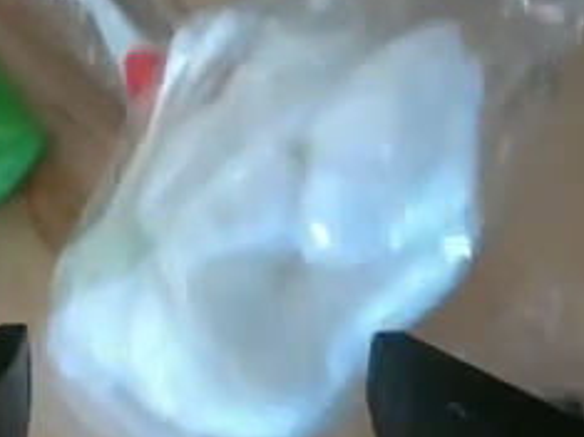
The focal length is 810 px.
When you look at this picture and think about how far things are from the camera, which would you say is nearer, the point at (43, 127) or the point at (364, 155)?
the point at (364, 155)
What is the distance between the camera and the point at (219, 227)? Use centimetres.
Close to 14.1 cm.
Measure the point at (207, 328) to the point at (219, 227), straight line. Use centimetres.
I get 1.8 cm.
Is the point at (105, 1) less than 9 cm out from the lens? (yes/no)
No.
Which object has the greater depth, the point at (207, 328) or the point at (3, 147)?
The point at (3, 147) is the more distant one.
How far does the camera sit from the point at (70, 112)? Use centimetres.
About 20.2 cm from the camera.
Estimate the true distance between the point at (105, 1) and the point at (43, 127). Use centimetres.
Somewhere around 3.8 cm.
